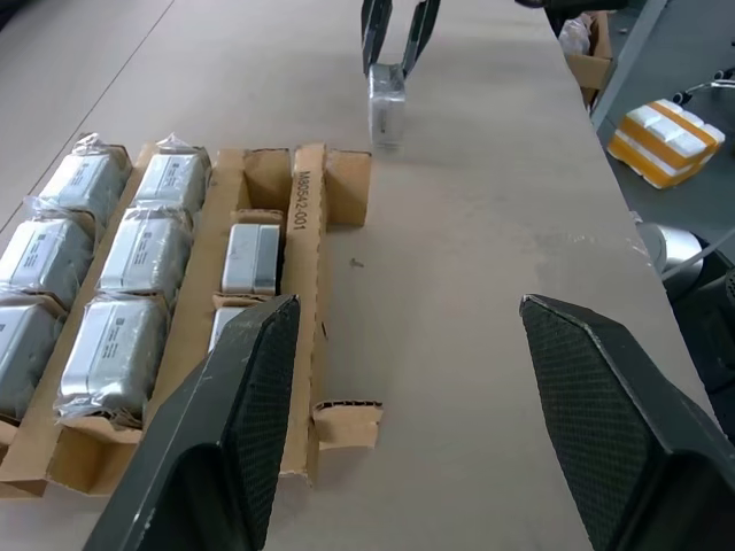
Question: Taking the point at [248, 419] as the closer one, how much farther is the point at [122, 239]?
A: 0.081m
B: 0.034m
C: 0.125m
D: 0.052m
Answer: C

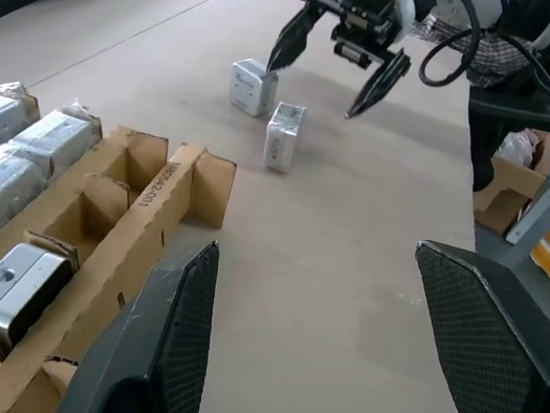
Question: Taking the point at [23, 221] as the closer one, how much farther is the point at [167, 11]?
A: 1.196m
B: 0.323m
C: 2.300m
D: 0.622m
Answer: B

